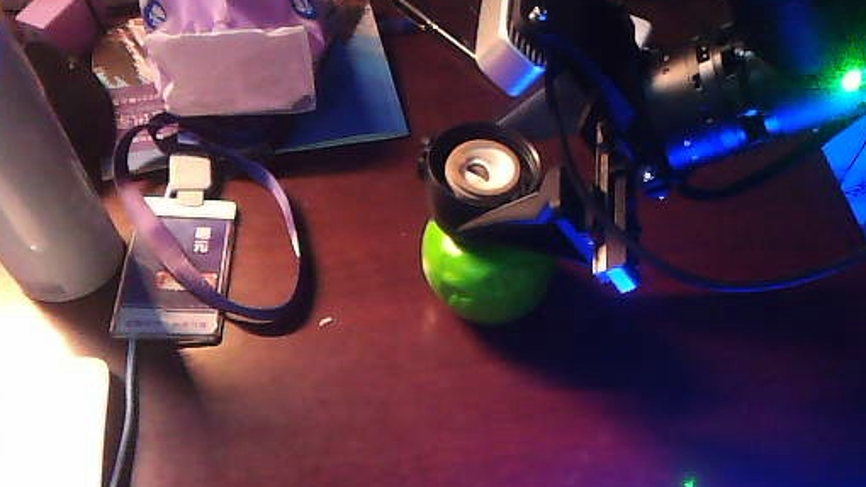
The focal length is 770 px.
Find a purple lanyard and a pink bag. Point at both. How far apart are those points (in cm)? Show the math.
Purple lanyard: pixel (150, 229), depth ≈ 49.0 cm
Pink bag: pixel (238, 38), depth ≈ 48.3 cm
Difference in the image plane ≈ 13.3 cm
Depth difference = 49.0 - 48.3 = 0.7 cm
Distance = √(difference in the image plane² + depth difference²) = √(13.3² + 0.7²) = 13.3 cm
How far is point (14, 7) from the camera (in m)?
0.59
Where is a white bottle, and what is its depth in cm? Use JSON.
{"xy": [22, 194], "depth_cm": 39.4}
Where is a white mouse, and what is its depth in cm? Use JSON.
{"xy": [41, 482], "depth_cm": 39.9}
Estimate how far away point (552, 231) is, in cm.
37.6
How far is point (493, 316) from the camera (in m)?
0.46
